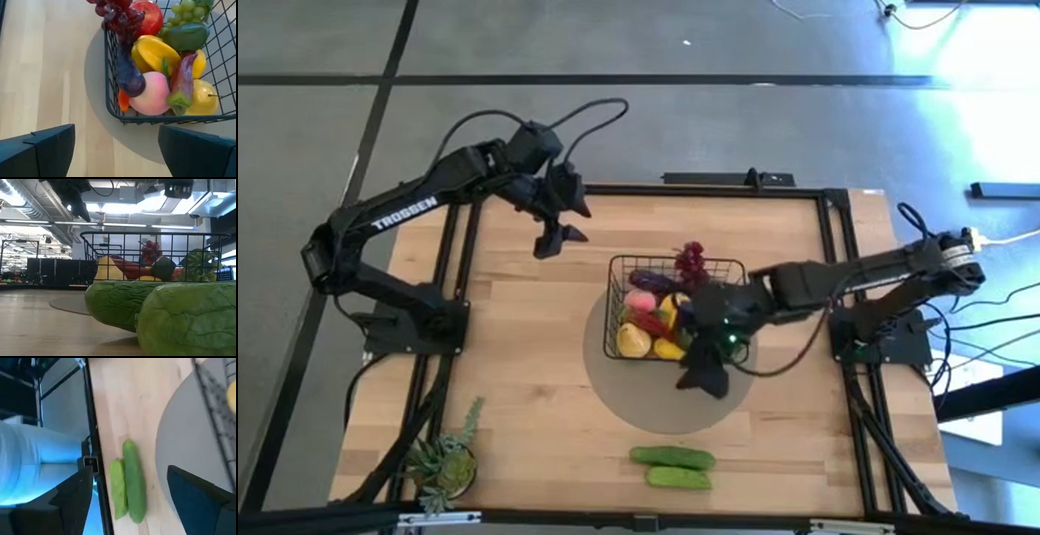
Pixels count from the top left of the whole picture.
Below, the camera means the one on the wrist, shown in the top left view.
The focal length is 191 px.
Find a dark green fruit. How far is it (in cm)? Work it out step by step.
Pixel: (184, 36)
Endpoints: (183, 24), (185, 51)
Apparent size = √((185 - 183)² + (51 - 24)²) = 27 px
Actual size ≈ 4.4 cm
Depth = focal length · actual size / apparent size = 191 · 4.4 / 27 = 31.1 cm
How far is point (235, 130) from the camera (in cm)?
34.5
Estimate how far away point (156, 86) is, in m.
0.307
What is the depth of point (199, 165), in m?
0.079
